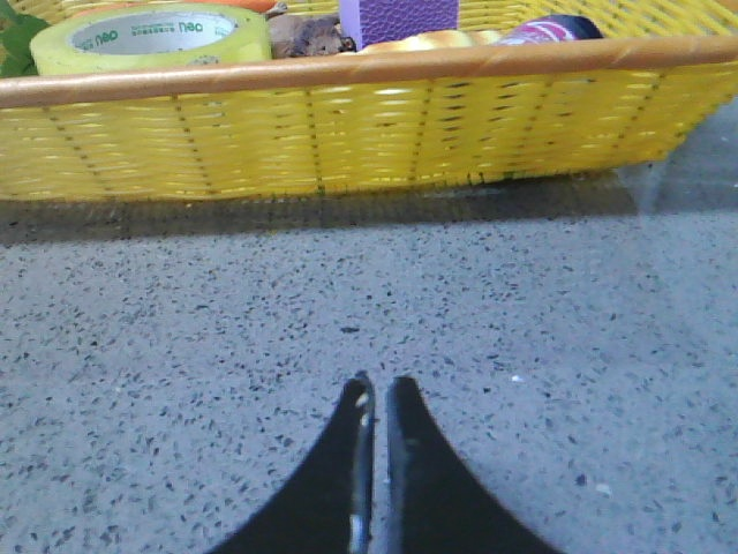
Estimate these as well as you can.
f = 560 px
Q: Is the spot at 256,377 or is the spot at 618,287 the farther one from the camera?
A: spot at 618,287
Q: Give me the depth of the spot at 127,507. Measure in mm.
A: 143
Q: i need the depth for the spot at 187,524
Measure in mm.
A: 139
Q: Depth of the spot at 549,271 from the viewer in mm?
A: 213
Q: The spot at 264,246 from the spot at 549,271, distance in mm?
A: 113
